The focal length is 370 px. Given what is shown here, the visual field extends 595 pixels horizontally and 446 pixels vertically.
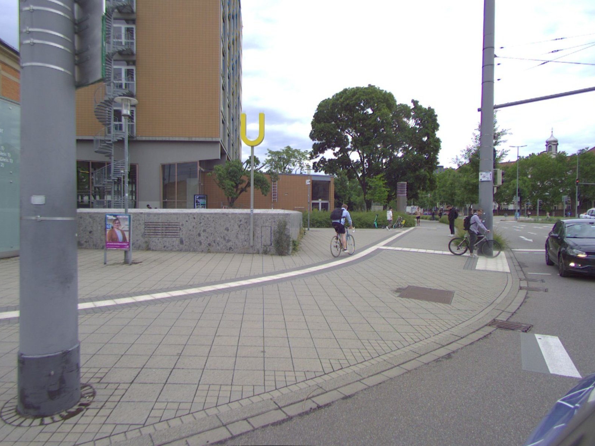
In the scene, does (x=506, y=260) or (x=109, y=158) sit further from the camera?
(x=109, y=158)

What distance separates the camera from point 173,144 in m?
33.2

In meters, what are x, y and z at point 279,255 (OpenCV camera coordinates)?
(-0.56, 0.99, 11.63)

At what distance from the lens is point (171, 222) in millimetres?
12088

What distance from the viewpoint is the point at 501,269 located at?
35.3 ft

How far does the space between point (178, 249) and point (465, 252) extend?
10.5 m

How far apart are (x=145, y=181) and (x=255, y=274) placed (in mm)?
28461

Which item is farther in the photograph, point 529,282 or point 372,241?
point 372,241

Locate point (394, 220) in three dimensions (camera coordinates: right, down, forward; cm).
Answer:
(854, -20, 3340)

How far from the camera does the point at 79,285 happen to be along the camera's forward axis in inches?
258

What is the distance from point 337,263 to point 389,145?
5352 cm

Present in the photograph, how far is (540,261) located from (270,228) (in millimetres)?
8955

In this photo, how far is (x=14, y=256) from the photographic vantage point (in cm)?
980

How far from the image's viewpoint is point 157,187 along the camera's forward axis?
109 ft

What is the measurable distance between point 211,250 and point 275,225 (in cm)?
225

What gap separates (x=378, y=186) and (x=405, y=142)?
11.8 m

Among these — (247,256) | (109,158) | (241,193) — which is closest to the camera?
(247,256)

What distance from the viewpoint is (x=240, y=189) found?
3431 centimetres

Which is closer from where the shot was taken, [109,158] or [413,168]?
[109,158]

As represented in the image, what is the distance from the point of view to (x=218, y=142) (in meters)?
33.7

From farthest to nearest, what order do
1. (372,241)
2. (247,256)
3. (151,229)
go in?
(372,241) > (151,229) > (247,256)

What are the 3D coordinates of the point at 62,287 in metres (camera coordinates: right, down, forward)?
(-4.20, 1.11, 6.35)

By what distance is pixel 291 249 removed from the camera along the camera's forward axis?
40.6ft
